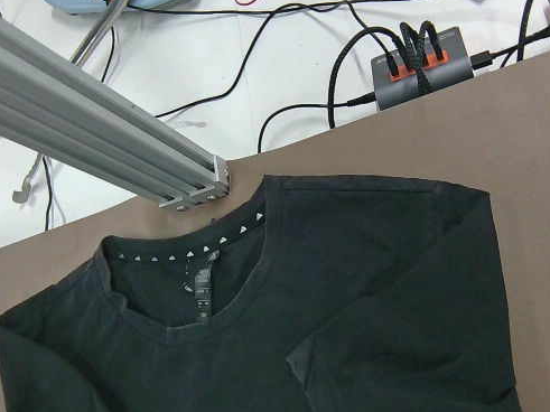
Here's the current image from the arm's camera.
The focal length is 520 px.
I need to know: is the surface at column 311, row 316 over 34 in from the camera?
nope

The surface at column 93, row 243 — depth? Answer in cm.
It's roughly 53.2 cm from the lens.

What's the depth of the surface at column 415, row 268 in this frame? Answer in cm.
It's roughly 37.4 cm from the lens.

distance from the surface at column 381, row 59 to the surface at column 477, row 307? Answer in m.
Around 0.295 m, point to point.

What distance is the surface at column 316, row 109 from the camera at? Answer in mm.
It's 582 mm away.

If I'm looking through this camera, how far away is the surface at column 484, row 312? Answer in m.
The surface at column 484, row 312 sits about 0.340 m away.

